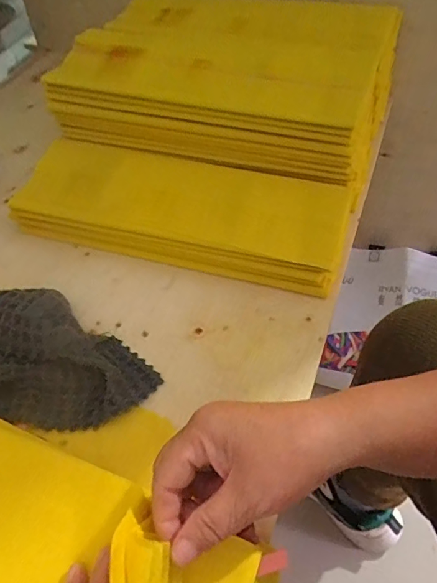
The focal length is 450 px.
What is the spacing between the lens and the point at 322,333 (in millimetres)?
433

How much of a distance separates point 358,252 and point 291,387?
1.774 feet

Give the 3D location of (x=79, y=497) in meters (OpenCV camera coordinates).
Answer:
(-0.091, 0.135, 0.296)

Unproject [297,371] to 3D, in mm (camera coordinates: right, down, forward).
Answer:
(71, 72, 409)

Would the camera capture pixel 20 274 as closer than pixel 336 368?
Yes

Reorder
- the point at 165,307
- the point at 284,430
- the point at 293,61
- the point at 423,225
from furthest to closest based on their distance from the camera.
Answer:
the point at 423,225, the point at 293,61, the point at 165,307, the point at 284,430

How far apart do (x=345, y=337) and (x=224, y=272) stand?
0.377 m

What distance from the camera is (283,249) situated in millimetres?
448

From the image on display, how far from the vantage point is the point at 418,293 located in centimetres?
79.1

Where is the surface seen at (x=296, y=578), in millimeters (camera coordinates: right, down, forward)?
(115, 420, 662)

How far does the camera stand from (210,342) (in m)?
0.434

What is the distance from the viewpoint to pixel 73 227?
503 mm

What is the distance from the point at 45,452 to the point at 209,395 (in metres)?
0.141

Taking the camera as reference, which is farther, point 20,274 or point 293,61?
point 293,61

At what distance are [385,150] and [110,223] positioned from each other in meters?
0.520

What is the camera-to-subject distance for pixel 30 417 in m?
0.397

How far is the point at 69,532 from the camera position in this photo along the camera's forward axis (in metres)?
0.288

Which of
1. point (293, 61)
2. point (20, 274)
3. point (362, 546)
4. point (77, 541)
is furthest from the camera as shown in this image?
point (362, 546)

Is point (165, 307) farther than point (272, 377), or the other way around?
point (165, 307)

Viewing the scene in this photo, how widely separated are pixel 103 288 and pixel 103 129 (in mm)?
208

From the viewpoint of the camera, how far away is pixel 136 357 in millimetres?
423

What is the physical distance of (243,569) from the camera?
26.2 centimetres

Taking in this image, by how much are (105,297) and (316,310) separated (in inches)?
8.47
